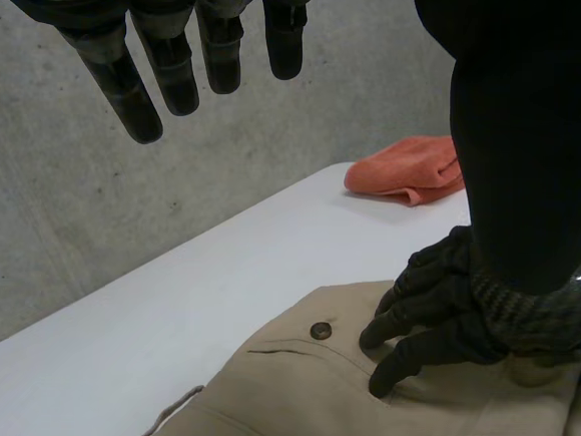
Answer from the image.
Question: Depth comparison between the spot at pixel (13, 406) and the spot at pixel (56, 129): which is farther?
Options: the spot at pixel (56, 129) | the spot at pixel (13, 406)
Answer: the spot at pixel (56, 129)

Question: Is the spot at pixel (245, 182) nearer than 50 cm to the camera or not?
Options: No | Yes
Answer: No

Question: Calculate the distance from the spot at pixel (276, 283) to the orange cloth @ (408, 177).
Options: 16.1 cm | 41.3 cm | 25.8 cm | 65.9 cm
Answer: 25.8 cm

